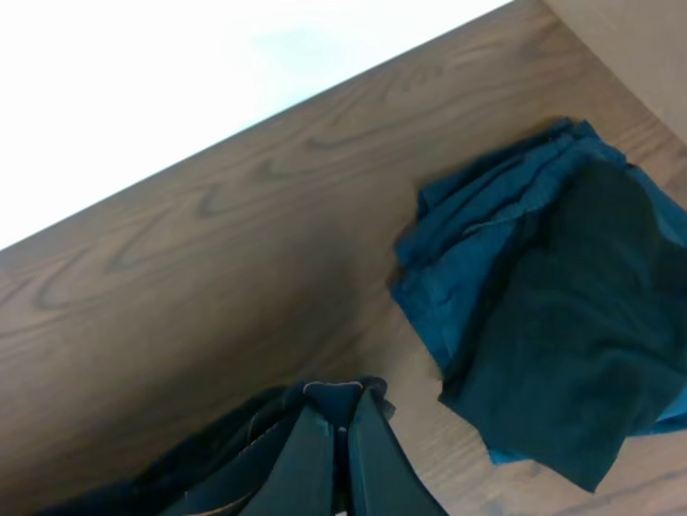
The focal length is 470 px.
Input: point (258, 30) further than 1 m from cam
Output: no
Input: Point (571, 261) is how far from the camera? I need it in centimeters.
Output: 40.3 cm
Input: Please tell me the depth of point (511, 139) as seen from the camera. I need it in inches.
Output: 22.8 in
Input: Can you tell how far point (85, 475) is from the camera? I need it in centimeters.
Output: 50.8 cm
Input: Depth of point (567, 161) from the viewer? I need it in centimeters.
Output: 45.6 cm
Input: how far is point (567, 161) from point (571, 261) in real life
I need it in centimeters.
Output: 11.4 cm
